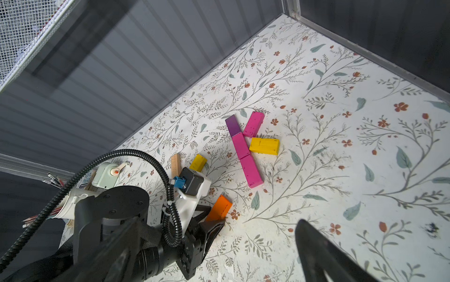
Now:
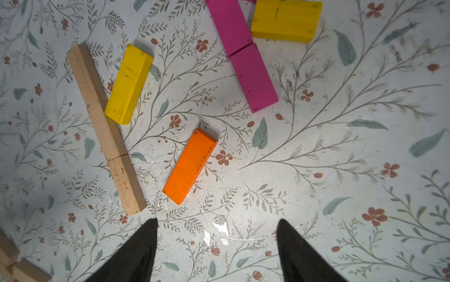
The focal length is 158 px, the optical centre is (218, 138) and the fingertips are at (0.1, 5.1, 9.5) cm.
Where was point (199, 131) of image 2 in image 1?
[223, 197]
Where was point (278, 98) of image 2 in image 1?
[264, 180]
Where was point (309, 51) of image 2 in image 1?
[278, 158]
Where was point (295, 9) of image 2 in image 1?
[267, 141]
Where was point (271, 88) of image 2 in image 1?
[258, 174]
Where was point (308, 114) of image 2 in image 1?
[280, 190]
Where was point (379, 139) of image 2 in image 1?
[323, 206]
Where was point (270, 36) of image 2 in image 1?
[258, 151]
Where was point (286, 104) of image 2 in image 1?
[269, 184]
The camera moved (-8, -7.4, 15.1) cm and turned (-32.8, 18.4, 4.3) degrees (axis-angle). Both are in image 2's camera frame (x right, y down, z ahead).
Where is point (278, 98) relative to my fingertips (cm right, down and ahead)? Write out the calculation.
In image 1: (264, 180)
Lens distortion: small
Corrected for the turn = (264, 180) rotated by (32.8, -18.4, -4.3) degrees = (211, 85)
Parallax in x = 211 − 278 = -67 px
Pixels from centre = 211 − 218 = -7 px
Depth = (focal length × move right − pixels from centre × move ahead) ÷ parallax = (158 × (-8) − (-7) × 15.1) ÷ (-67) = (-1264 − (-105.7)) ÷ (-67) = -1158.3 ÷ (-67) = 17.3 cm
Right of the camera ≈ 6.6 cm
Down from the camera ≈ -4.0 cm
From the fingertips = (right, down, depth) − fingertips = (6.6, -4.0, 17.3) − (0.1, 5.1, 9.5) = (6.5, -9.1, 7.8) cm
Between the fingers? no
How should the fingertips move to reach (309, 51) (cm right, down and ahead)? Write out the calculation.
In image 1: (278, 158)
Lens distortion: small
Corrected for the turn = (278, 158) rotated by (32.8, -18.4, -4.3) degrees = (224, 61)
Parallax in x = 224 − 309 = -85 px
Pixels from centre = 224 − 218 = 6 px
Depth = (focal length × move right − pixels from centre × move ahead) ÷ parallax = (158 × (-8) − 6 × 15.1) ÷ (-85) = (-1264 − 90.6) ÷ (-85) = -1354.6 ÷ (-85) = 15.9 cm
Right of the camera ≈ 9.3 cm
Down from the camera ≈ -8.1 cm
From the fingertips = (right, down, depth) − fingertips = (9.3, -8.1, 15.9) − (0.1, 5.1, 9.5) = (9.2, -13.2, 6.4) cm
Between the fingers? no
